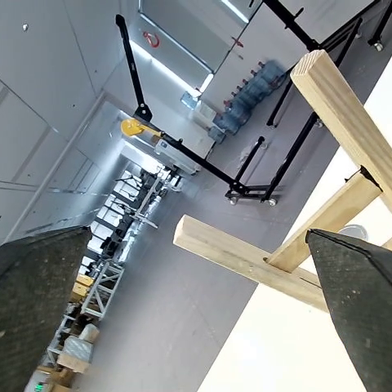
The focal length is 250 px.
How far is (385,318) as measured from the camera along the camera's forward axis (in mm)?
57

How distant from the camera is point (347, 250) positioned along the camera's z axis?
7.3cm

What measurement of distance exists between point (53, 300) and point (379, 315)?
0.092 meters

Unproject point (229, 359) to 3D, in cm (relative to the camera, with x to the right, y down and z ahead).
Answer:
(5.9, 28.2, 40.9)

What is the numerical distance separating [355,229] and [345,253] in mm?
324

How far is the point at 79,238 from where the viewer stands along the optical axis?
9.0cm

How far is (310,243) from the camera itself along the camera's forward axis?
98 millimetres

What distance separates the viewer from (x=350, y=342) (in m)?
0.069

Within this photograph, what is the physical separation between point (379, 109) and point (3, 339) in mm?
571

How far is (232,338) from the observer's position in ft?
1.419

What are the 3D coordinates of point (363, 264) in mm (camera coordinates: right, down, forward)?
(46, 19, 65)

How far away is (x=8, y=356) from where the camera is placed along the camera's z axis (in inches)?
2.27

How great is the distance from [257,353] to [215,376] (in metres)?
0.108

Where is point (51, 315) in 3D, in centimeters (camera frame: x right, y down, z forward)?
(-4.5, 3.7, 7.6)

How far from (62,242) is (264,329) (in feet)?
1.279

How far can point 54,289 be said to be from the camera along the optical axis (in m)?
0.077

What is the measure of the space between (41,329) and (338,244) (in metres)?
0.094

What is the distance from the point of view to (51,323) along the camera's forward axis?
2.99 inches
